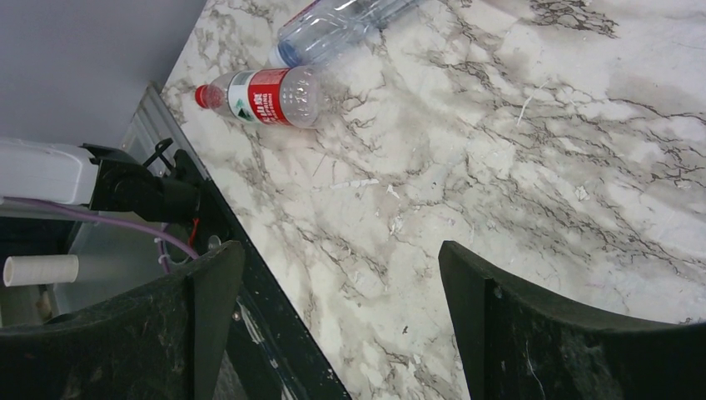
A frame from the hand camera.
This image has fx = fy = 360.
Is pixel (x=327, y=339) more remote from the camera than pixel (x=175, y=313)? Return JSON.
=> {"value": true}
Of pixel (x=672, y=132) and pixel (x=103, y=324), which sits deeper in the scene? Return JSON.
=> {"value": "pixel (x=672, y=132)"}
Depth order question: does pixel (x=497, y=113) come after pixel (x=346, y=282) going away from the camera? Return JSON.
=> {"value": false}
